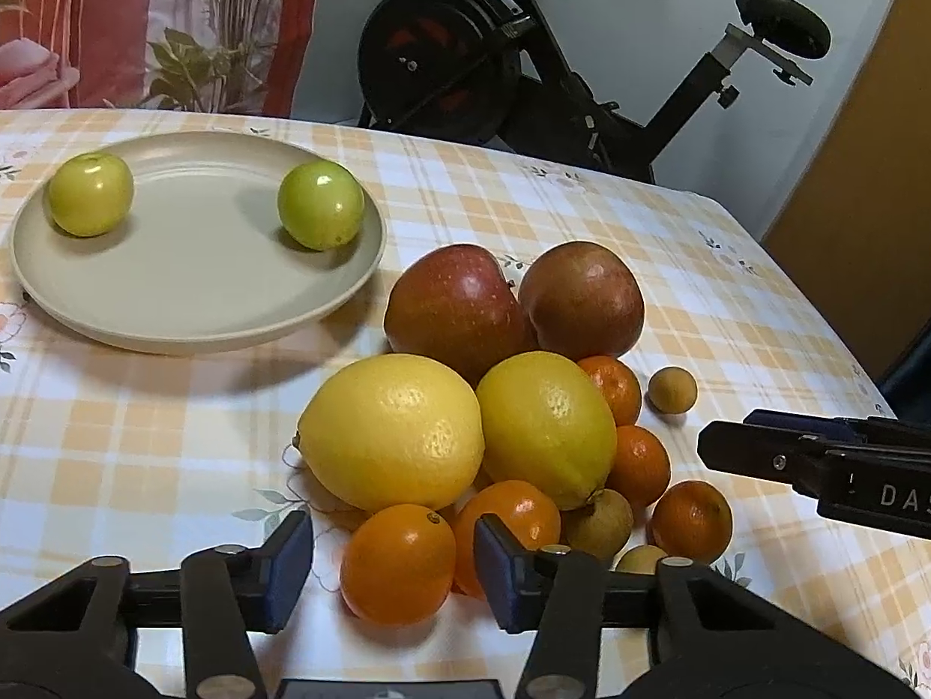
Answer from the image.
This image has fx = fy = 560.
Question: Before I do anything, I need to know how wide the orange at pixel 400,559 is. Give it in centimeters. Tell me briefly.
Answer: To fit around the orange at pixel 400,559, the fingers should spread 3.2 cm.

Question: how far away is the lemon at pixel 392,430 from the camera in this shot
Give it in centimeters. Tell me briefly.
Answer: Looking through the camera, the lemon at pixel 392,430 is about 17.7 cm away.

